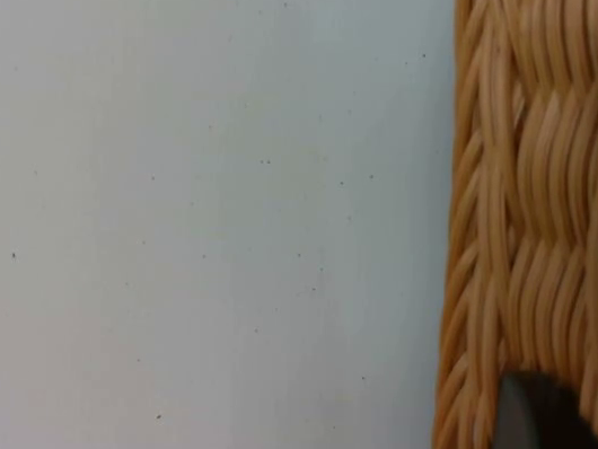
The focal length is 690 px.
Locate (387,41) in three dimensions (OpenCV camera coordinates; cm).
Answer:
(3.4, -7.1, 26.6)

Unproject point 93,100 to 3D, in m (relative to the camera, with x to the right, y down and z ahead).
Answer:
(-0.062, -0.037, 0.211)

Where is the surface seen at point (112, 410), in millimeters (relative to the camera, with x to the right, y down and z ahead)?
(-57, 57, 217)

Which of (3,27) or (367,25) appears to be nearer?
(3,27)

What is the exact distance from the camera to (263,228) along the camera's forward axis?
242mm

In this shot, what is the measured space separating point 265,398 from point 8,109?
0.13 m

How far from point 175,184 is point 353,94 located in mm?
78

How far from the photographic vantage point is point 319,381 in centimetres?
25.7

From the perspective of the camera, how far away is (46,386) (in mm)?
207

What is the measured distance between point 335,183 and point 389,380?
0.270ft

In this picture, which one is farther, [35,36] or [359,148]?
[359,148]

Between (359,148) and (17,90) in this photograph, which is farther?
(359,148)

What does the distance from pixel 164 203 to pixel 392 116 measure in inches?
3.87

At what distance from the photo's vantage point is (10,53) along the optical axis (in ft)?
0.65

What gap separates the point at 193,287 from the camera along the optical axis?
22.9 centimetres

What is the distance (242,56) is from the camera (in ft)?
0.77

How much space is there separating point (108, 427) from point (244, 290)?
60 millimetres

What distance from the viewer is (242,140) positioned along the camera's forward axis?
237 millimetres

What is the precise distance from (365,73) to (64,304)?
0.14 meters

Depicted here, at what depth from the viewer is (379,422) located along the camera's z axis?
27.2cm

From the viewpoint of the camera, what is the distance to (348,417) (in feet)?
0.87
